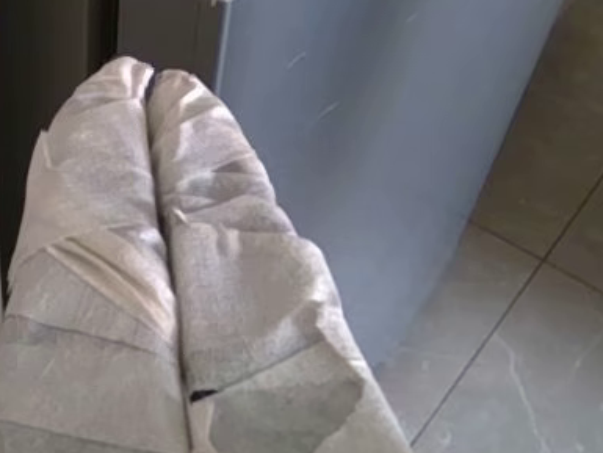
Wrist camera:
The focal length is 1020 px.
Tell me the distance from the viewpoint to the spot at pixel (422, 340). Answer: 1226 millimetres
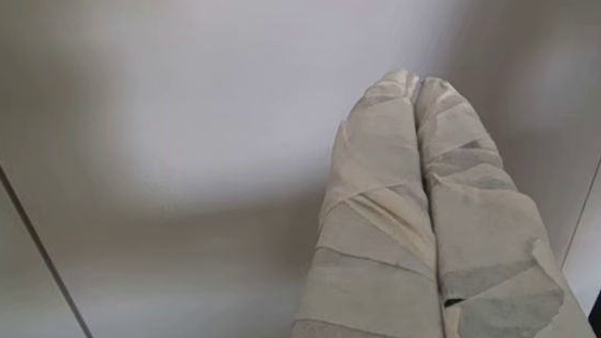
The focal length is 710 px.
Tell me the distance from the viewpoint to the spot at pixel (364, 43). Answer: 421 millimetres
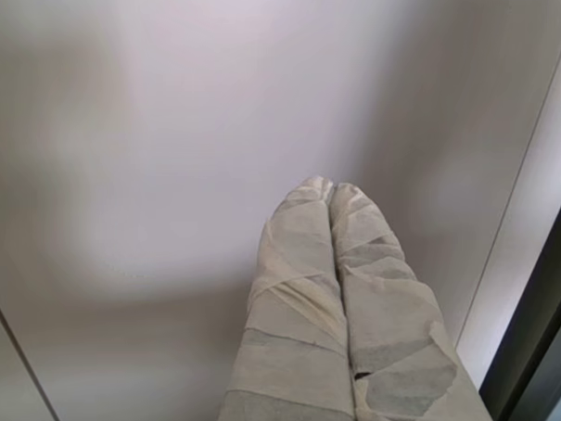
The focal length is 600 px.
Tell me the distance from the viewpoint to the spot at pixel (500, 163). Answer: 511 millimetres
